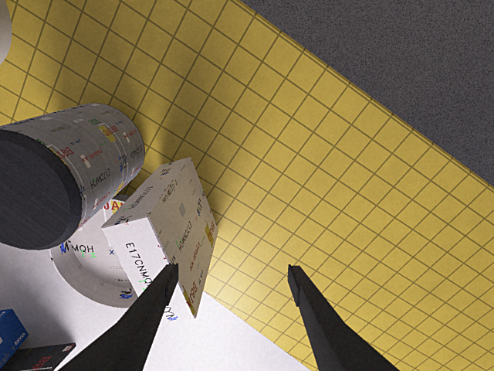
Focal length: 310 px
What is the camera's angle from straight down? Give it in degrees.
Approx. 23°
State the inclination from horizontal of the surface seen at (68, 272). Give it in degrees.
Approx. 75°
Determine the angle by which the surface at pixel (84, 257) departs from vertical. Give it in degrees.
Approx. 90°
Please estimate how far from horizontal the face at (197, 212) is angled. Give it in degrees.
Approx. 90°
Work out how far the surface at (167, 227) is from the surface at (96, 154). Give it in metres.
Approx. 0.06 m
